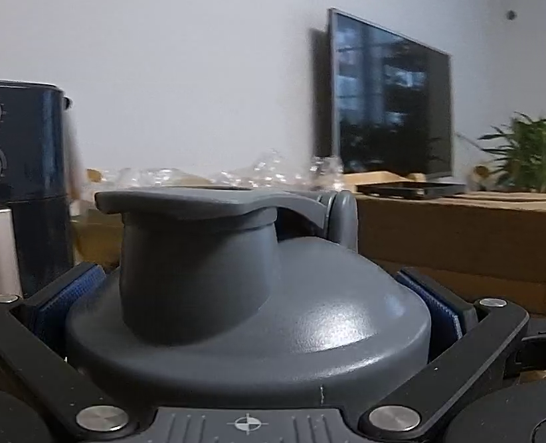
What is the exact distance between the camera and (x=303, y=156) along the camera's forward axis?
5.204ft

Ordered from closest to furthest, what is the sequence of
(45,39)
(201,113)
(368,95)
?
(45,39) < (201,113) < (368,95)

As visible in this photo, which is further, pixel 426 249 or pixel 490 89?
pixel 490 89

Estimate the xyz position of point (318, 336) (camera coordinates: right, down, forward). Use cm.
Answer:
(0.9, 2.2, 9.4)

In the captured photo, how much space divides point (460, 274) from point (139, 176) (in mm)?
517

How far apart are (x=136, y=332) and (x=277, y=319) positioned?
2.9 cm

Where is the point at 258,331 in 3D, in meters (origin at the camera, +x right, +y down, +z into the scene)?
(-0.003, 0.021, 0.092)

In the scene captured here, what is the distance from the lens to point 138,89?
3.662 feet

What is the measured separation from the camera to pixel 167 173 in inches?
29.18

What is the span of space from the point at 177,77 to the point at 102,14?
258mm

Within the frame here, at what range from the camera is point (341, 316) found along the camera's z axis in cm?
9.7

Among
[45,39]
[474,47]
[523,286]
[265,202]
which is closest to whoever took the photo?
[265,202]

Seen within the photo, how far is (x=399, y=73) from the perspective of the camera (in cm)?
185.6

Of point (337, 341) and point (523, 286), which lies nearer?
point (337, 341)

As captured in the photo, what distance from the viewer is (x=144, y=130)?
1144 millimetres

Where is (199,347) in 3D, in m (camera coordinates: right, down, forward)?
(-0.014, 0.024, 0.091)

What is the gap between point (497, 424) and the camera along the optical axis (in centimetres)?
6.4

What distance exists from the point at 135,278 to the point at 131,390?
0.87 inches

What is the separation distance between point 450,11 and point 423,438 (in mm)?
2718

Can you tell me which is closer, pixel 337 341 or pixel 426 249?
pixel 337 341

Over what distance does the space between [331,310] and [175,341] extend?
0.101 ft

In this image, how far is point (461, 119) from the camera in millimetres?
2502

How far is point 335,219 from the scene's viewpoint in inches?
4.89
